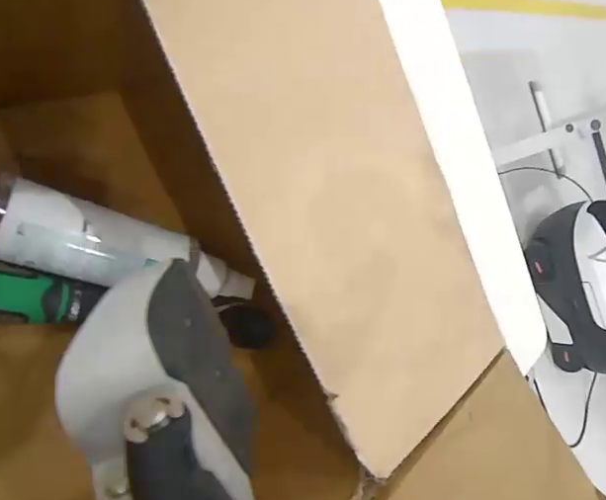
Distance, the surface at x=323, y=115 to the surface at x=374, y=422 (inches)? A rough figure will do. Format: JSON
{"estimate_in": 5}

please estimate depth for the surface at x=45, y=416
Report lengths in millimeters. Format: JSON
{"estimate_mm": 270}

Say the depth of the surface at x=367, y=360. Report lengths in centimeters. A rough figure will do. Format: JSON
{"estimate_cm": 20}

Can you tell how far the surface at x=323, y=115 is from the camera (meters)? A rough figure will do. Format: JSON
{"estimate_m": 0.21}

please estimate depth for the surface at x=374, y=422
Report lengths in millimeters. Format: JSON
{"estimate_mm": 197}

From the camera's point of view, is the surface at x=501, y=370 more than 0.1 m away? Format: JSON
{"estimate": true}

